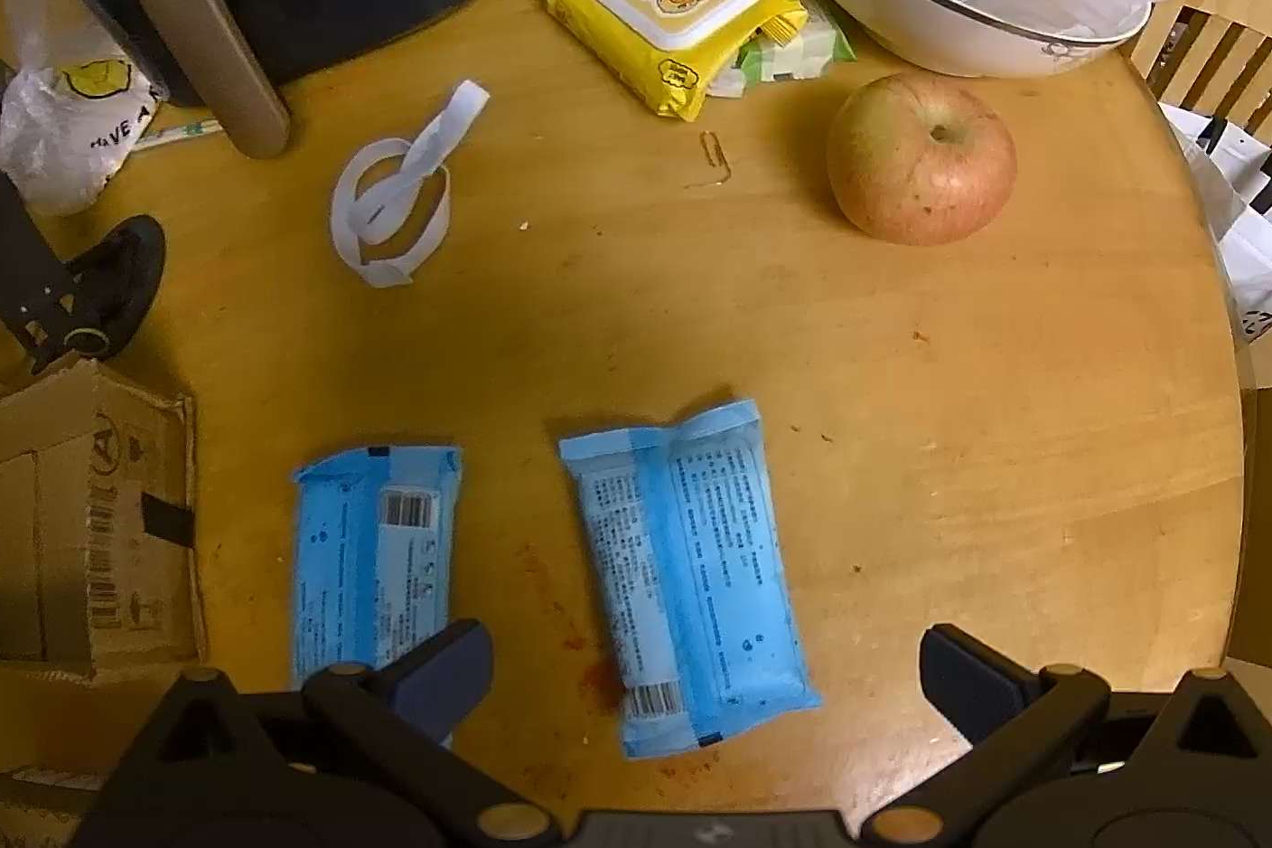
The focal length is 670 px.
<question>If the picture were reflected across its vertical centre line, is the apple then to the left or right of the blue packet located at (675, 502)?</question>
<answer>left</answer>
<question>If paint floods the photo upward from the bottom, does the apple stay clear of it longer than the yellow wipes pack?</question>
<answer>no</answer>
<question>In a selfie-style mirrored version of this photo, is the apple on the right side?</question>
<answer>no</answer>
